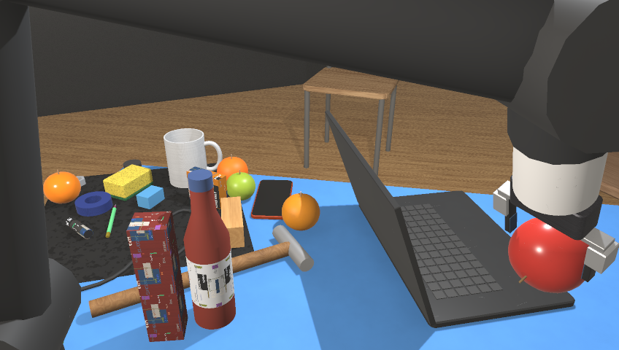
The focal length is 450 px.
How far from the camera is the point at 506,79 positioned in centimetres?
28.8

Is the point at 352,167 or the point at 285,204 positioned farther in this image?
the point at 285,204

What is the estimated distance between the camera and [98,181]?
1.025 m

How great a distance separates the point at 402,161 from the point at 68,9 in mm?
2362

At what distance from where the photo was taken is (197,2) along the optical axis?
269mm

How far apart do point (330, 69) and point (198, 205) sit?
209.0 cm

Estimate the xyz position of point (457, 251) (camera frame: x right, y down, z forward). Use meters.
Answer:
(0.257, 0.134, 0.785)

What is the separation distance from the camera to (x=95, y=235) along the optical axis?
0.836 meters

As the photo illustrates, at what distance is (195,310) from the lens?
0.634 metres

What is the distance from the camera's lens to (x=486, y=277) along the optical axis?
72.6 cm

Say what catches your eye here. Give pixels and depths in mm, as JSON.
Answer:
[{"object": "sponge", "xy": [128, 182], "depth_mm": 944}, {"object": "laptop", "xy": [444, 249], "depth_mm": 792}, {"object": "block", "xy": [233, 220], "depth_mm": 809}, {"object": "mug", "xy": [187, 154], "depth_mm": 965}]

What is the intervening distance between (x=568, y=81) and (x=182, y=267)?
2.135 feet

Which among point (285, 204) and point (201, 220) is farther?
point (285, 204)

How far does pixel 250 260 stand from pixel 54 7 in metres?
0.523

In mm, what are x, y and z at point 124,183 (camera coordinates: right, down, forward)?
(-384, 17, 936)

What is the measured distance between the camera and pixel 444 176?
7.866ft

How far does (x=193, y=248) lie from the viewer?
57.7 cm

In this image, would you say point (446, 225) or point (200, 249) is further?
point (446, 225)
